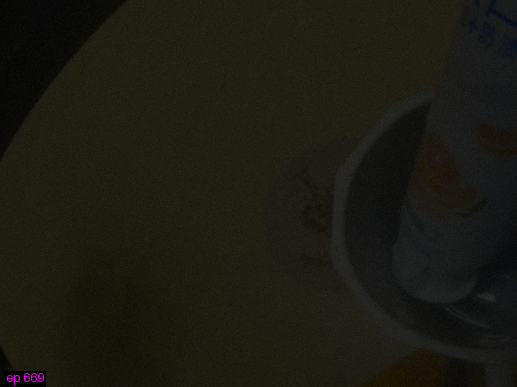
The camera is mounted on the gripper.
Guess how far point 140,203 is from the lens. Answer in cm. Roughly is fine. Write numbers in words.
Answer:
thirty-two centimetres
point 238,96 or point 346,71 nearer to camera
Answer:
point 346,71
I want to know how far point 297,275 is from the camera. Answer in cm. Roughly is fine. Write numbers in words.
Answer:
twenty-two centimetres
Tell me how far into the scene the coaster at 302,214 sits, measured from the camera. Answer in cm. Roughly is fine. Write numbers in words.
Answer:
twenty-four centimetres
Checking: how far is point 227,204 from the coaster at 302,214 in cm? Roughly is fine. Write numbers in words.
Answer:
six centimetres
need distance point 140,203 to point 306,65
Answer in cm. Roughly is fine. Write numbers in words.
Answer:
sixteen centimetres
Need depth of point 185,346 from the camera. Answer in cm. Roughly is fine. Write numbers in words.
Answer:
twenty-five centimetres
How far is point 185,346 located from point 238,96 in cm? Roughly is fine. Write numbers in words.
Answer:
nineteen centimetres
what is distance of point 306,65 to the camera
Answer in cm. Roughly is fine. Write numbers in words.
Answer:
thirty centimetres
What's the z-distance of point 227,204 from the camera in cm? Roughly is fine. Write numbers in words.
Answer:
twenty-seven centimetres
